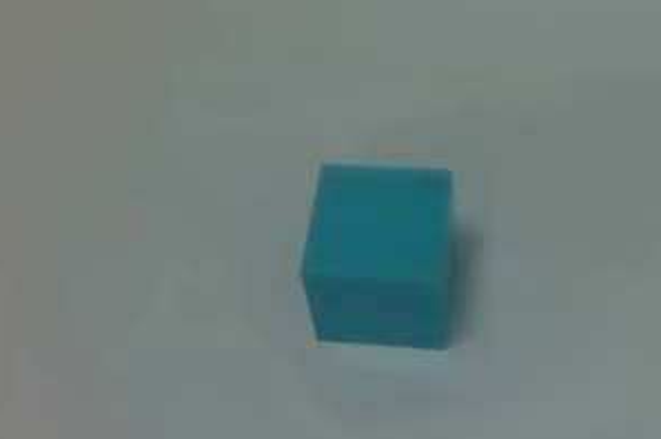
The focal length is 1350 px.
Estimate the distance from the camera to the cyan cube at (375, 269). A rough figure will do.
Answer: Roughly 15 inches from the viewpoint.
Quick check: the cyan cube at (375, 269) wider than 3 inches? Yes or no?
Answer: no
